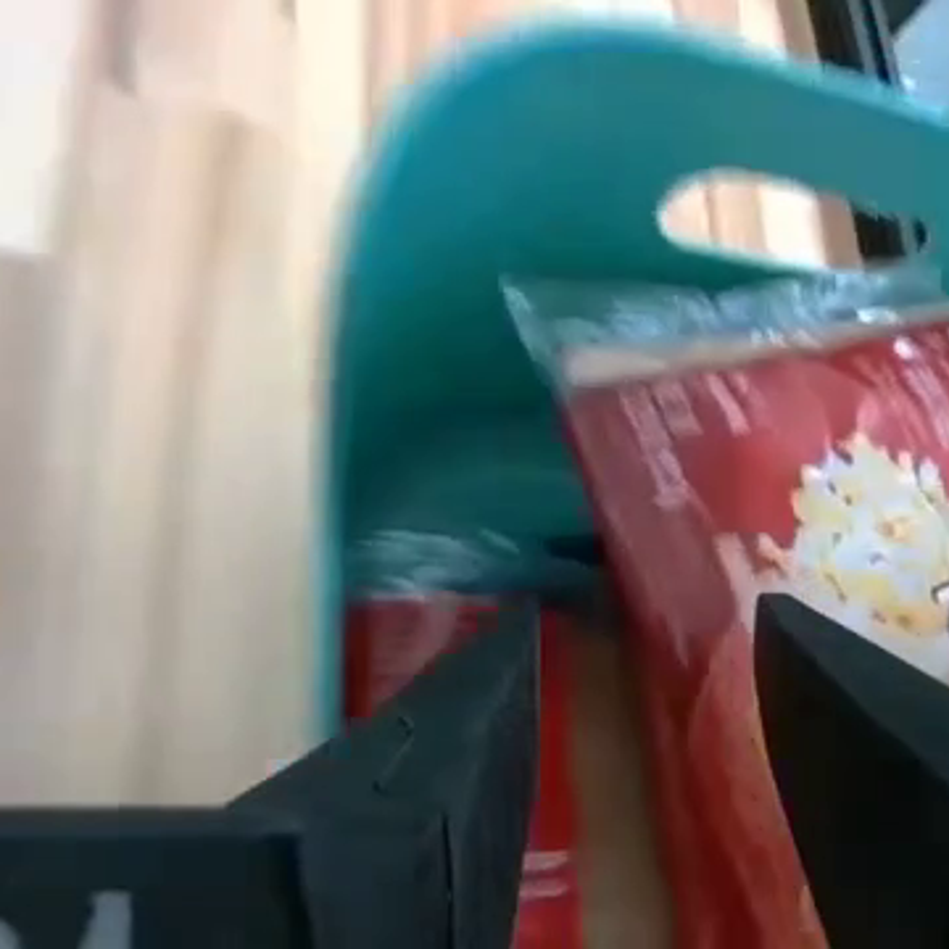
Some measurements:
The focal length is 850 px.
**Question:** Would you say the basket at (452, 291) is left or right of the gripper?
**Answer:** left

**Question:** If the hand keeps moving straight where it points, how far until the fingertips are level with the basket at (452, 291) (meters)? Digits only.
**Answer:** 0.057

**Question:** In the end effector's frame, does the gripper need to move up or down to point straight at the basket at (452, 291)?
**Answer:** up

